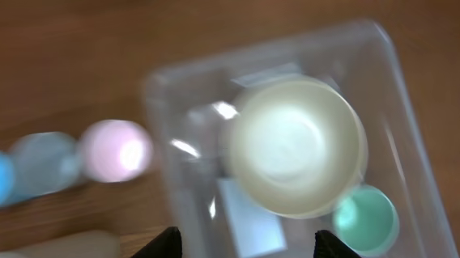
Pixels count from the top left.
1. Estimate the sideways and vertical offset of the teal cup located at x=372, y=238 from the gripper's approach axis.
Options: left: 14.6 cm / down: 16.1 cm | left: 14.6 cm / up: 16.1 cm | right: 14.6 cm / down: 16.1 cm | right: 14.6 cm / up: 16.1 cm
right: 14.6 cm / down: 16.1 cm
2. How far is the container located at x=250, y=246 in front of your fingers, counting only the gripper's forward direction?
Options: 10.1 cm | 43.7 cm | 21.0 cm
21.0 cm
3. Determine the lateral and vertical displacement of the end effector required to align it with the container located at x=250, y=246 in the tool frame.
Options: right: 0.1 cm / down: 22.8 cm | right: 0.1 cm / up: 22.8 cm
right: 0.1 cm / down: 22.8 cm
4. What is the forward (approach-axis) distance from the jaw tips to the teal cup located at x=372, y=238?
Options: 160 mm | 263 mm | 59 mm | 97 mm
160 mm
